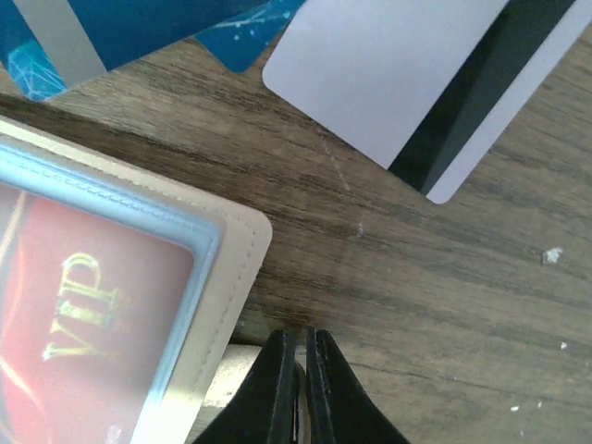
Question: From the wrist camera's point of view, how high or low is the card holder near 178,250 relative to the gripper's aim?
Answer: up by 1.3 inches

Question: sideways + vertical offset from gripper axis to the red VIP card
Answer: left by 1.8 inches; up by 1.0 inches

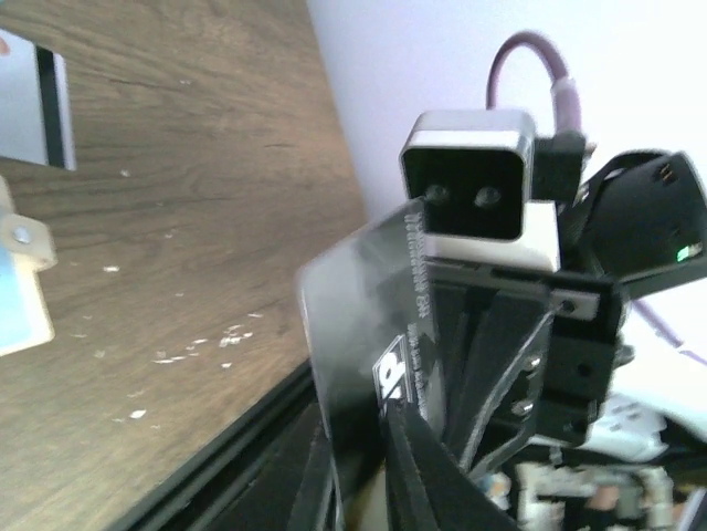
Question: From the wrist camera's point of view, how high or low is the shiny black card near 365,292 relative to the gripper's aim?
Answer: up by 1.2 inches

